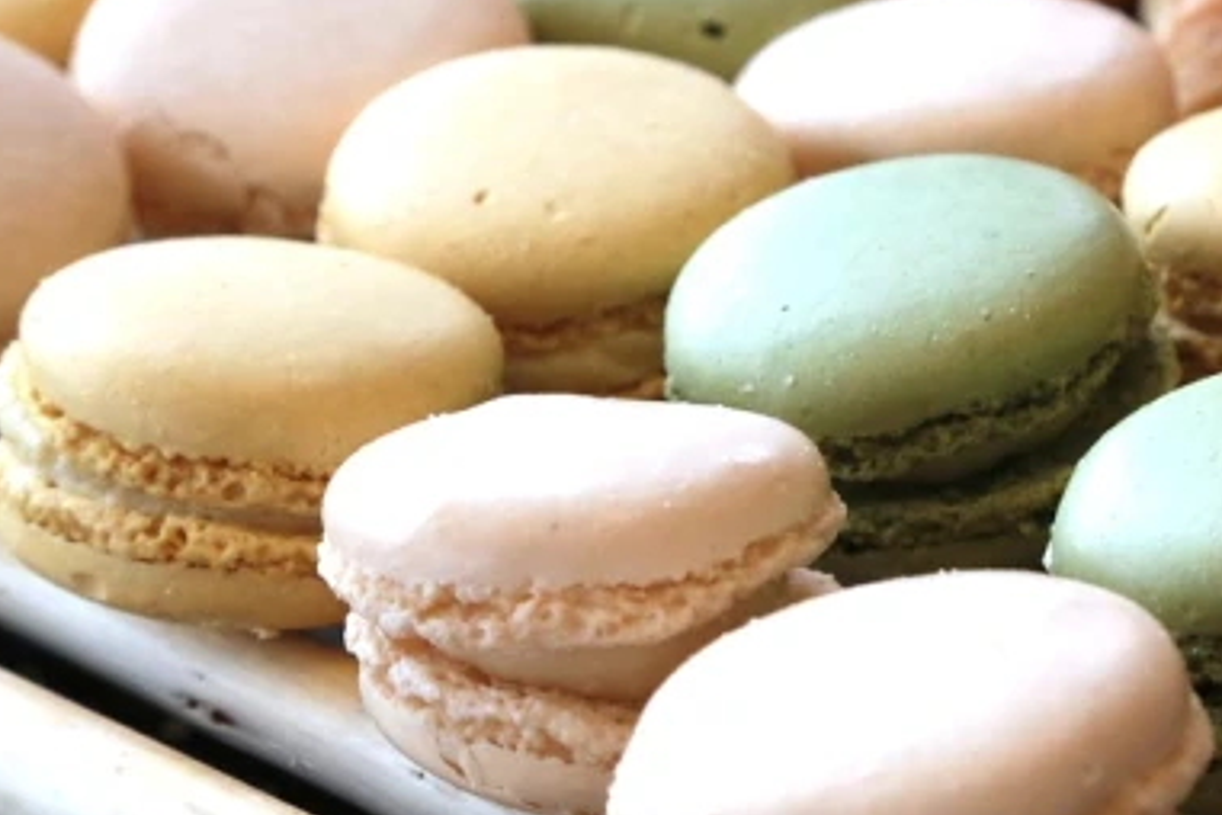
From this photo, how wide is the cream colored macaron near <559, 575>?
A) 2.3 cm
B) 4.3 cm
C) 8.0 cm
Answer:
B)
Who's farther from the camera here, the macaron shell near <575, 498> or the pink macaron near <274, 52>?
A) the macaron shell
B) the pink macaron
Answer:
B)
So how long's the macaron shell near <575, 498>?
A) 4.3 cm
B) 3.0 cm
Answer:
A)
Compute the depth of the macaron near <213, 418> in camera coordinates.
A) 43.2 cm
B) 63.4 cm
Answer:
A)
